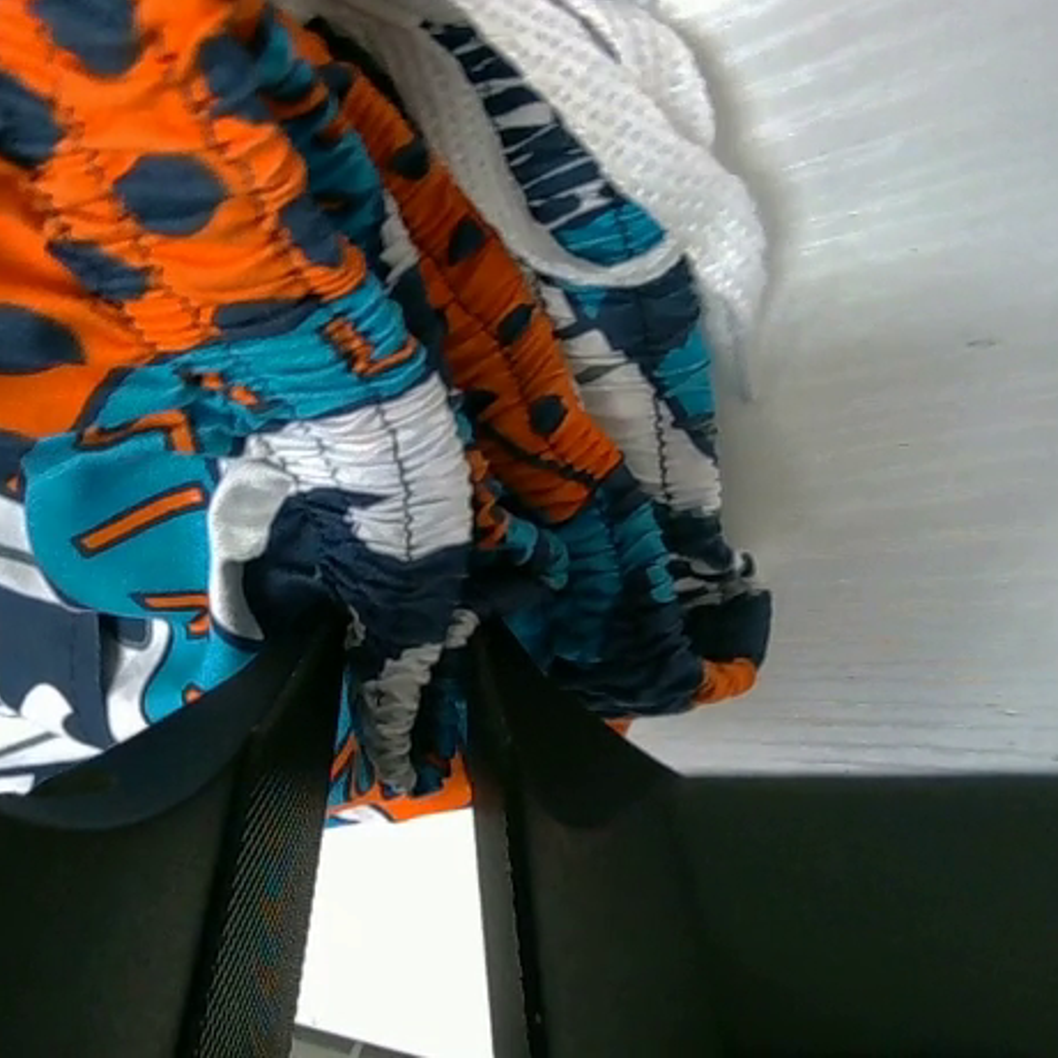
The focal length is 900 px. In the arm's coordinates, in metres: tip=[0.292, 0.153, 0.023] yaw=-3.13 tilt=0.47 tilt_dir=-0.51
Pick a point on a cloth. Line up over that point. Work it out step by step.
Cloth: at (120, 346)
Going straight down, the gripper lands at: (401, 620)
Gap right in the image: about -0.029 m
Gap up in the image: about 0.052 m
Image right, in the arm's axes = (cos(yaw), sin(yaw)) = (cos(-3.13), sin(-3.13)) = (-1.000, -0.012)
Image up, in the arm's axes = (-sin(yaw), cos(yaw)) = (0.012, -1.000)
Move = gap right * image right + gap up * image up = -0.029 * (-1.000, -0.012) + 0.052 * (0.012, -1.000) = (0.030, -0.052) m
Goal = tip + move = (0.292, 0.153) + (0.030, -0.052) = (0.322, 0.101) m
Length of the move = sqrt(0.030^2 + (-0.052)^2) = 0.060 m
Lined up before moving (within 0.02 m)? 0.060 >= 0.02, so no
